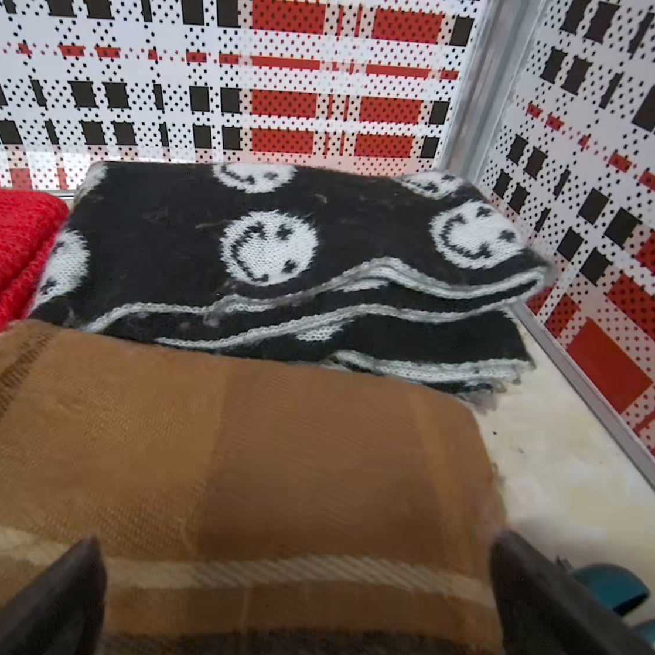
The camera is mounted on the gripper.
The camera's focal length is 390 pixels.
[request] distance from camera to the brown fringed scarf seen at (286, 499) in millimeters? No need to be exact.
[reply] 148 millimeters
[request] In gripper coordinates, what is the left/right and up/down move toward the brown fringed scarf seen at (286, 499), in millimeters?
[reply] left 2 millimeters, down 26 millimeters
